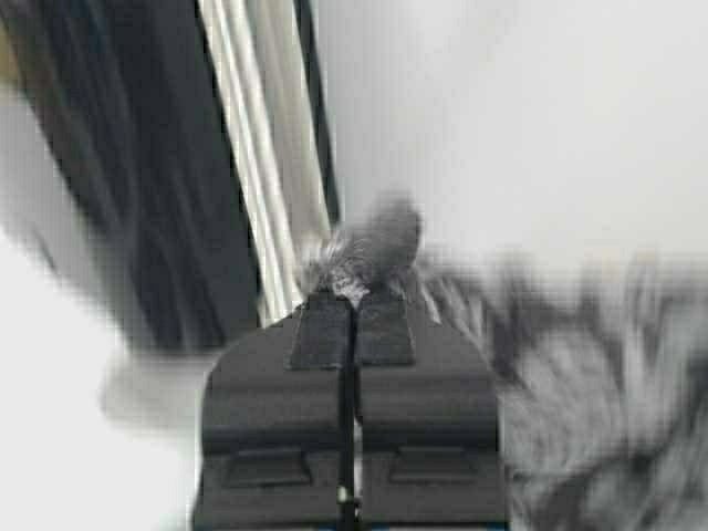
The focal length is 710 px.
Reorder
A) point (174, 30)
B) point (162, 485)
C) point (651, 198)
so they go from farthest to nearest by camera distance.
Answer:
point (162, 485)
point (174, 30)
point (651, 198)

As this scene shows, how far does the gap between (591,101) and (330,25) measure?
6.04 inches

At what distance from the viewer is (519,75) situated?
0.969 feet

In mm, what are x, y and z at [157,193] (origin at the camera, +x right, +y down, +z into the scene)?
(-121, -31, 385)

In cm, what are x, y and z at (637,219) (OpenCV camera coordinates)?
(10.4, -1.3, 28.8)

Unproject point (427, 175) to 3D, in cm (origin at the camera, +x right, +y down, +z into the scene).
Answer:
(2.4, -3.9, 36.4)

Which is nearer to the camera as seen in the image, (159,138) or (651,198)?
(651,198)

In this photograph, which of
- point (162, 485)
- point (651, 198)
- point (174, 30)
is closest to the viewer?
point (651, 198)

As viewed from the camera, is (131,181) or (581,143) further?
(131,181)

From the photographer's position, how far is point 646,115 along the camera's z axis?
0.260 meters

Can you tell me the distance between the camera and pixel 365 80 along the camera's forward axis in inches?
14.38

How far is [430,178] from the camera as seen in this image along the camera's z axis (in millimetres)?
363

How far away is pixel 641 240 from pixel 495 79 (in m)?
0.092

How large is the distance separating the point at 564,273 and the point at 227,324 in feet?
0.716

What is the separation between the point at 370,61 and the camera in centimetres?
35.7

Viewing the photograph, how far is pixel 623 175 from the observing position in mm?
280

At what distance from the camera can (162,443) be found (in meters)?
0.540

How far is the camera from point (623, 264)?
30.7 cm

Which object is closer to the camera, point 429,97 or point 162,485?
point 429,97

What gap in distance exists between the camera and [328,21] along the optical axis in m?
0.367

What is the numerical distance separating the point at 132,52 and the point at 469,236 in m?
0.190

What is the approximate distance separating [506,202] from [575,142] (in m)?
0.054

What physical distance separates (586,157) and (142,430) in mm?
403
